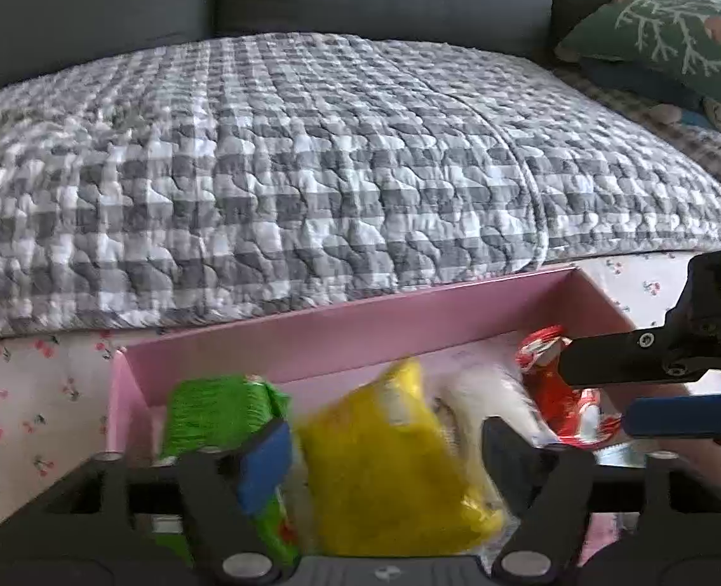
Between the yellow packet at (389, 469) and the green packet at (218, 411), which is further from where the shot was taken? the green packet
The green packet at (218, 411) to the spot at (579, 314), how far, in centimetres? 19.6 cm
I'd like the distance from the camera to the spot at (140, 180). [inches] 9.8 in
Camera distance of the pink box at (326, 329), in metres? 0.216 m
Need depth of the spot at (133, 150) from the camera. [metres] 0.261 m
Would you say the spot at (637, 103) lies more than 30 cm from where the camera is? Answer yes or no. yes
